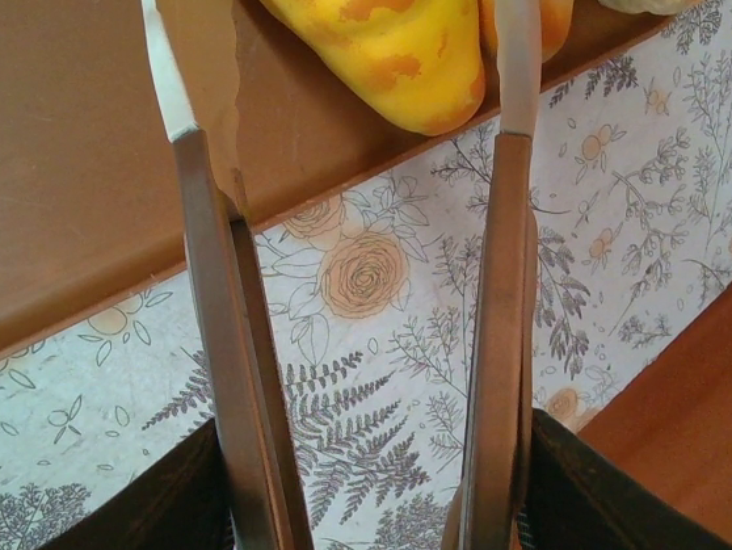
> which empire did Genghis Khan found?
The Mongol Empire
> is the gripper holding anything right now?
No, nothing between the fingers
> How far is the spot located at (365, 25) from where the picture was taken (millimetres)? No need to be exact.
124 mm.
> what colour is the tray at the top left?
The tray is brown.
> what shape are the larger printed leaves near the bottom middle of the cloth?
Feathery, fern-like fronds
